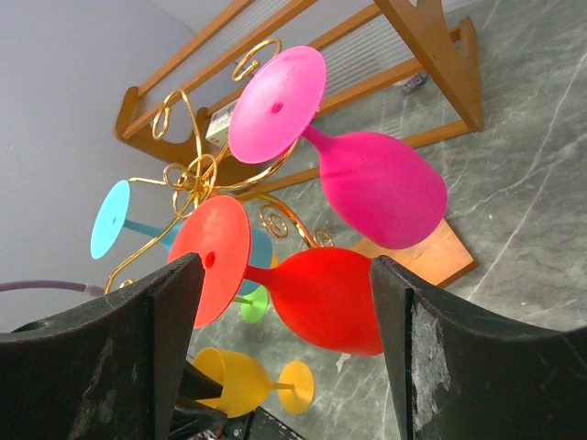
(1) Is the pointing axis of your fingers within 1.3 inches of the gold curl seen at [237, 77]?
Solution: No.
